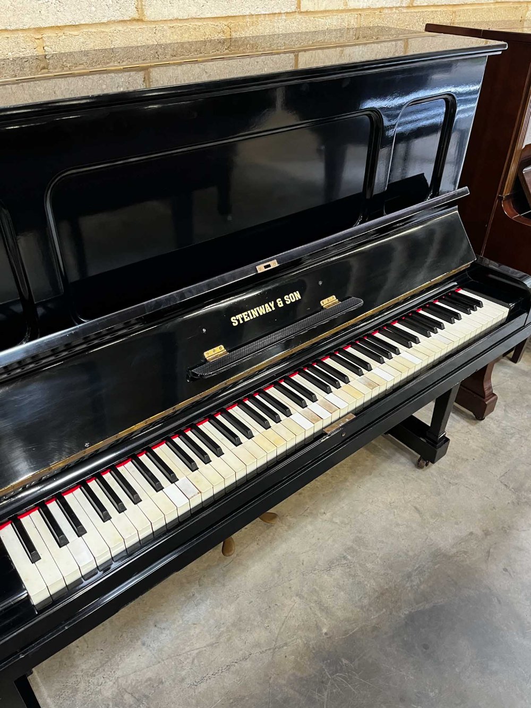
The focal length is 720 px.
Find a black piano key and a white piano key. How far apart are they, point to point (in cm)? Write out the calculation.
Black piano key: at (95, 502), depth ≈ 114.3 cm
White piano key: at (44, 559), depth ≈ 107.7 cm
Offset across the image ≈ 9.3 cm
Depth offset = 114.3 − 107.7 = 6.6 cm
Straight-line distance = √(offset across the image² + depth offset²) = √(9.3² + 6.6²) = 11.4 cm
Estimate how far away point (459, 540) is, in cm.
165.9
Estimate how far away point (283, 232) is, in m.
1.41
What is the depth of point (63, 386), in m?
1.17
